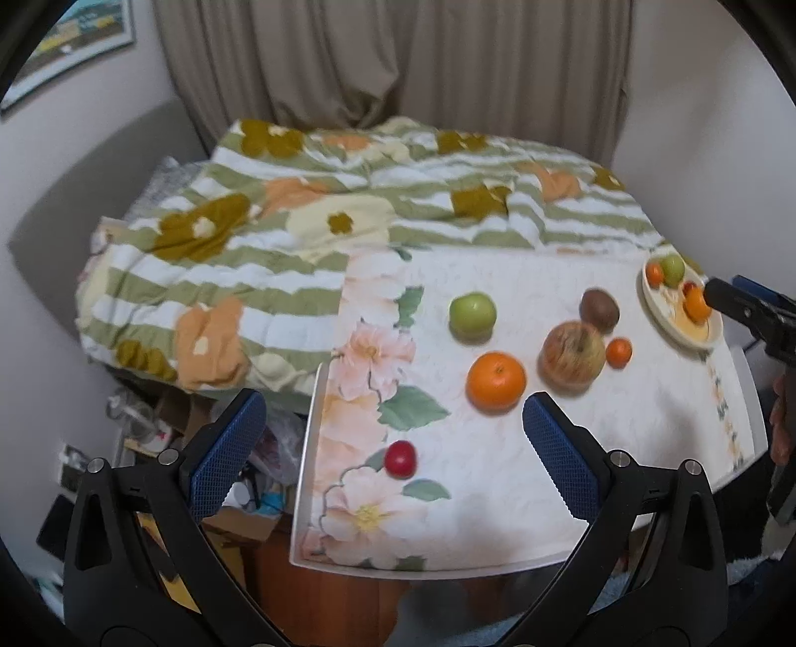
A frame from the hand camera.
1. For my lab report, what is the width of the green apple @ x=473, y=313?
51 mm
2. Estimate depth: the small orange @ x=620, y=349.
295 mm
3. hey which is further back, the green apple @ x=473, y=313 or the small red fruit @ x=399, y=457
The green apple
